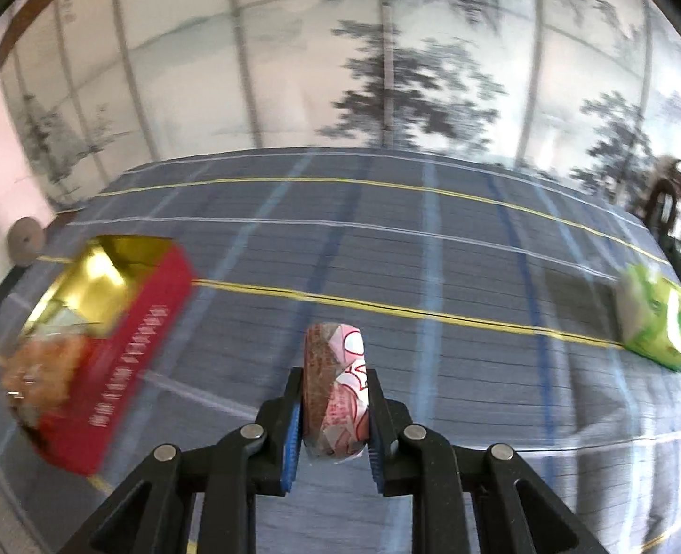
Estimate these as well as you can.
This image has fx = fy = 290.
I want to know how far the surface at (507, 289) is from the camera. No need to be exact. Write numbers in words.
Twenty-four centimetres.
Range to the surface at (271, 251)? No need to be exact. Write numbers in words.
Twenty-nine centimetres.
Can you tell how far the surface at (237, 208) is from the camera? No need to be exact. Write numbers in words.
Thirty-six centimetres.
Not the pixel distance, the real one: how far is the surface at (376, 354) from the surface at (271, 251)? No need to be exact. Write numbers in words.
Sixteen centimetres.
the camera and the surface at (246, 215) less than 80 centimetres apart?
Yes.
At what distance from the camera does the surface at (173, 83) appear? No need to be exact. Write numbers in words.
Seventy-nine centimetres.
